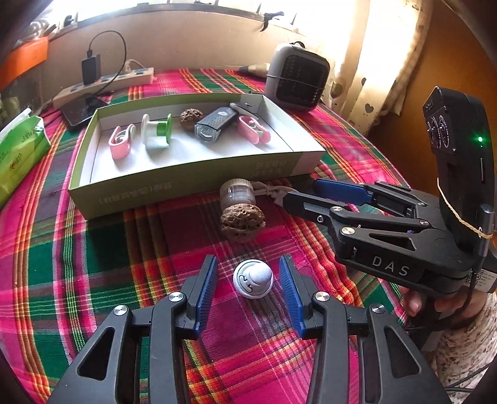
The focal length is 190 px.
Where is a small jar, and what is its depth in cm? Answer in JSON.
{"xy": [237, 194], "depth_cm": 13.9}
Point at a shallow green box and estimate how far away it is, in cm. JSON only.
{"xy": [186, 189], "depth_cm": 14.7}
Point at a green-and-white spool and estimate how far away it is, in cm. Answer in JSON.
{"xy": [156, 132], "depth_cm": 17.1}
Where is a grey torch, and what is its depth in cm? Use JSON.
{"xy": [213, 124], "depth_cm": 19.1}
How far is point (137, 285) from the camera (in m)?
0.104
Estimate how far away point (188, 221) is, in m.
0.143
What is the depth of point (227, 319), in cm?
10.7
